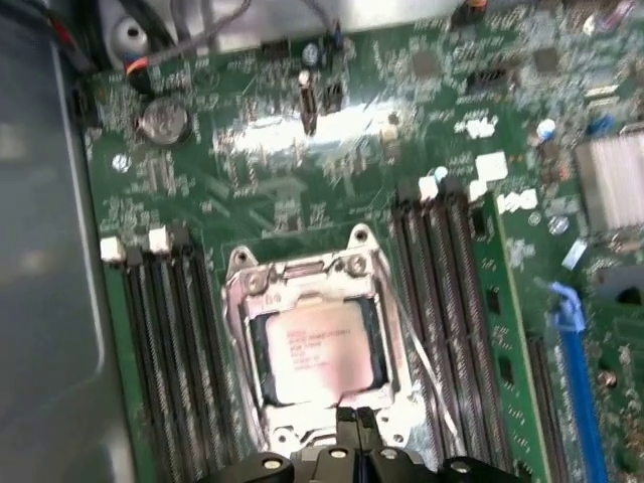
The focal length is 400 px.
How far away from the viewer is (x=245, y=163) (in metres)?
0.18

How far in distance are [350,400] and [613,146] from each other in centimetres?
16.6

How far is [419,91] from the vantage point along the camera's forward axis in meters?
0.19

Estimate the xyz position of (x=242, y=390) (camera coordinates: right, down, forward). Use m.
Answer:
(-0.035, 0.065, 0.178)

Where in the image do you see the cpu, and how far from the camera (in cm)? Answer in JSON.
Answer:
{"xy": [319, 347], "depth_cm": 17.3}

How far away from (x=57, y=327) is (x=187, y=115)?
0.10 m

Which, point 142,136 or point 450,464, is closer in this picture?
point 450,464

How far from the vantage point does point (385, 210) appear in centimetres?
18.4

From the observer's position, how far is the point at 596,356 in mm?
166

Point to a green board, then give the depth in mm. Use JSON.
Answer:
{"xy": [302, 171], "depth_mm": 183}

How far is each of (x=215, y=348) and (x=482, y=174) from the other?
0.478 ft

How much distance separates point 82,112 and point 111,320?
95mm

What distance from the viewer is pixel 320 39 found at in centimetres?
18.4

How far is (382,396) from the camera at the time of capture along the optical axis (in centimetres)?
17.5

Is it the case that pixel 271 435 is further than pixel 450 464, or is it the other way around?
pixel 271 435

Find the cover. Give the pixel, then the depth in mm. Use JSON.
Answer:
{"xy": [247, 302], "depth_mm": 176}

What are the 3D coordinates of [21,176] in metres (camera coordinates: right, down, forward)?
(-0.107, -0.025, 0.141)

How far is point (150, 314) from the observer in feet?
0.58

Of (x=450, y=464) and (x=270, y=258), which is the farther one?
(x=270, y=258)

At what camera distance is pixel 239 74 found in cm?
18.3

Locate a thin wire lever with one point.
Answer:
(424, 357)
